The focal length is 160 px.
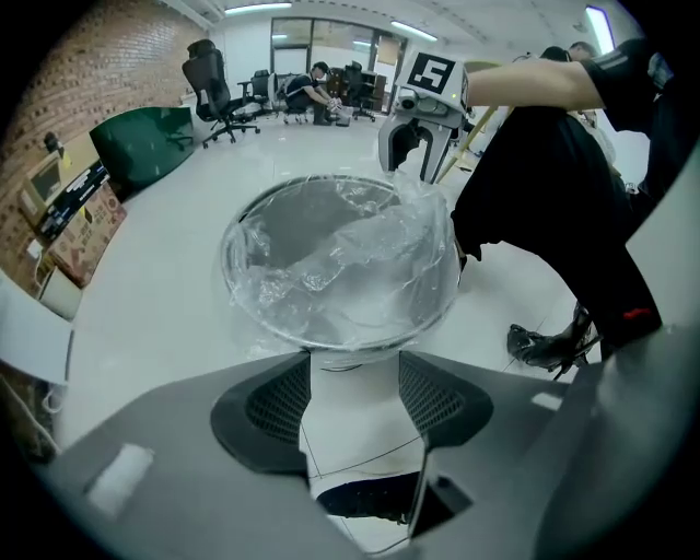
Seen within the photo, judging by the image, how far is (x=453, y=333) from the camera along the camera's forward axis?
0.426m

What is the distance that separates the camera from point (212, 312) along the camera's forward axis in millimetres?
368

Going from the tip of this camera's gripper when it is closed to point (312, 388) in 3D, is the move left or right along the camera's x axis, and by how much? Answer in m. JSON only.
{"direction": "left", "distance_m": 0.098}

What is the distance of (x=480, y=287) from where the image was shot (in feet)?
1.758

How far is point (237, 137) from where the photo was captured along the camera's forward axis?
4.546 ft

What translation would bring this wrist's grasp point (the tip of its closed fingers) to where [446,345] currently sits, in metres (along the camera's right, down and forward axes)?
(0.251, 0.143, 0.294)

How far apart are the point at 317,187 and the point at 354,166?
959 millimetres

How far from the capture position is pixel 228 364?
1.007ft

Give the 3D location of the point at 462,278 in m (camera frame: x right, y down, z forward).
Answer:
(0.400, 0.014, 0.546)

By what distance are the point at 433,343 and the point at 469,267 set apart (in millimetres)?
375

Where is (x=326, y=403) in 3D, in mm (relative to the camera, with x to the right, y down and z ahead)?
(-58, 276, 299)

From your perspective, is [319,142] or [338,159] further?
[319,142]

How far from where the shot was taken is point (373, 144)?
1409 mm

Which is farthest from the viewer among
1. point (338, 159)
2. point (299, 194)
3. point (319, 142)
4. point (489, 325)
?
point (319, 142)

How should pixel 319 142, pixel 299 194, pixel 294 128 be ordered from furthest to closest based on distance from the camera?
pixel 294 128, pixel 319 142, pixel 299 194

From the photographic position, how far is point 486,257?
636 mm

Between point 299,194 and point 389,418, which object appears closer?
point 299,194

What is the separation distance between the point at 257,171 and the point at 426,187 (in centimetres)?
107.6

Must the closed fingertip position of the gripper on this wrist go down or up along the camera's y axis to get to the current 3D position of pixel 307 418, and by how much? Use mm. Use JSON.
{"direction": "down", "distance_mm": 249}

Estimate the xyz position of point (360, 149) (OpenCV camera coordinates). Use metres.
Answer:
(0.060, -1.106, 1.250)

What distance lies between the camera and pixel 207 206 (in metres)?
0.614

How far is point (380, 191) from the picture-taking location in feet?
0.776

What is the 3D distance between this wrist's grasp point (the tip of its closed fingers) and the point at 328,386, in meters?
0.292

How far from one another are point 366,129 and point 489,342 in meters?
2.769

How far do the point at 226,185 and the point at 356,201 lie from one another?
3.103 feet

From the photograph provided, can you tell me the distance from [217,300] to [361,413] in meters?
0.474
